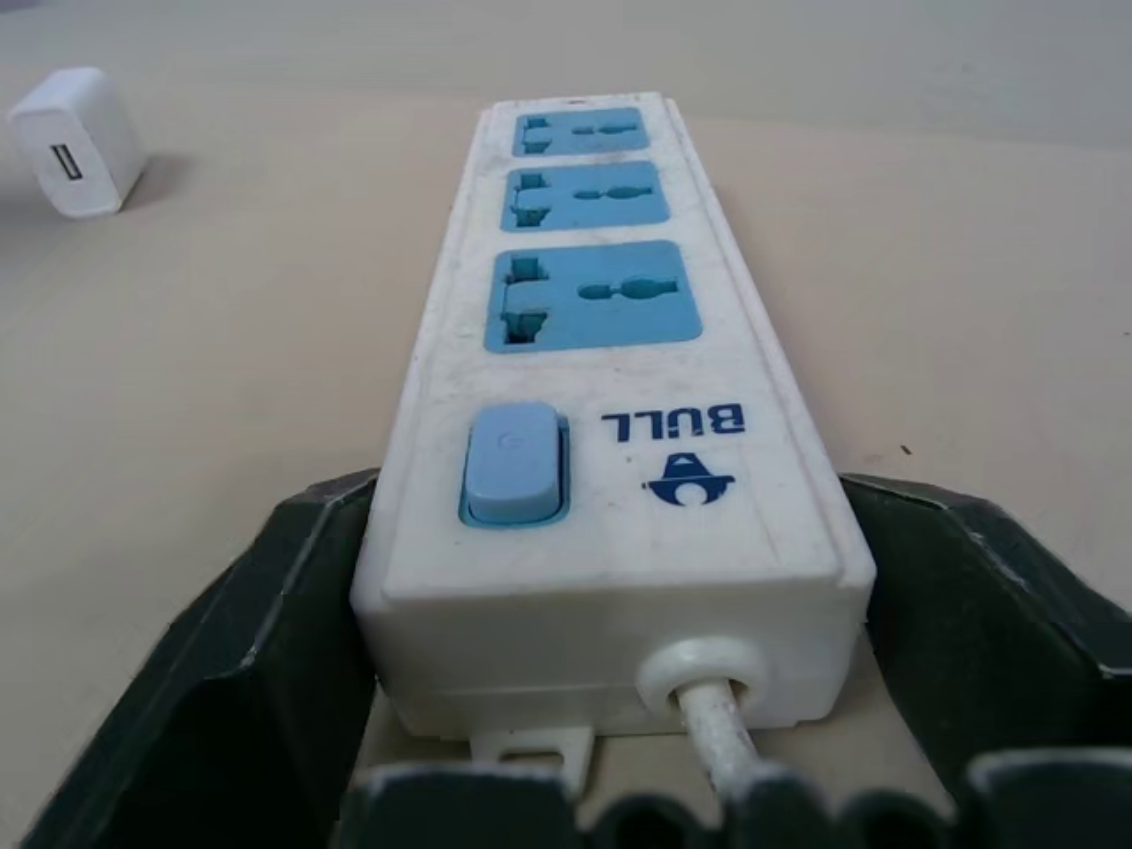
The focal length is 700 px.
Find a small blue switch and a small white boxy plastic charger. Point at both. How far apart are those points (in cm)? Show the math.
Small blue switch: pixel (513, 473), depth ≈ 7.9 cm
Small white boxy plastic charger: pixel (73, 128), depth ≈ 20.8 cm
Offset in the image plane ≈ 17.0 cm
Depth offset = 20.8 − 7.9 = 12.9 cm
Distance = √(offset in the image plane² + depth offset²) = √(17.0² + 12.9²) = 21.3 cm
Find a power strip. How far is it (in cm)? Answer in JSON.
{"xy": [611, 520], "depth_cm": 7.7}
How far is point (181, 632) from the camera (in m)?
0.06
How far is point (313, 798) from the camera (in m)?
0.06
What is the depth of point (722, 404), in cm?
9.1
